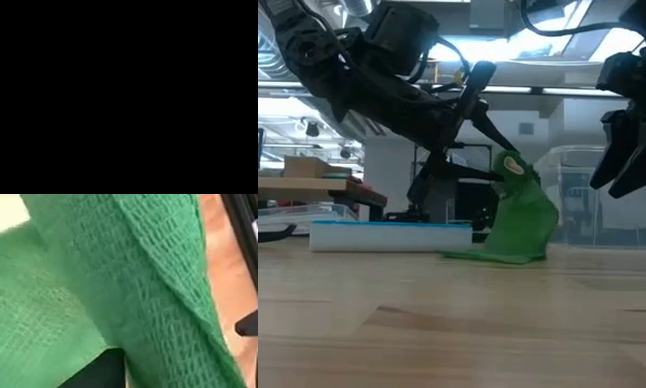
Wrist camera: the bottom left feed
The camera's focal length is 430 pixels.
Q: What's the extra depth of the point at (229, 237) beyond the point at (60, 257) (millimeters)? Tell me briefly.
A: 355 millimeters farther.
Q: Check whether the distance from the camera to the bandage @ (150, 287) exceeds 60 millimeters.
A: Yep
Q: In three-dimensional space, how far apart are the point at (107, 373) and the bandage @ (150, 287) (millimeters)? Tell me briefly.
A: My estimate is 21 millimeters.
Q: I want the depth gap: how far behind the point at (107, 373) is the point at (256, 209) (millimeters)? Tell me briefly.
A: The point at (256, 209) is farther by 409 millimeters.
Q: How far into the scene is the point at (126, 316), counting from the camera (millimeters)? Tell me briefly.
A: It's roughly 98 millimeters from the lens.
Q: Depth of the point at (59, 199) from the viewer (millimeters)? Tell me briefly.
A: Close to 100 millimeters.
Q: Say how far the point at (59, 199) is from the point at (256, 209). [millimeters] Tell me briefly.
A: My estimate is 434 millimeters.
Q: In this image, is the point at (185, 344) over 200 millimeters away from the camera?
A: Nope
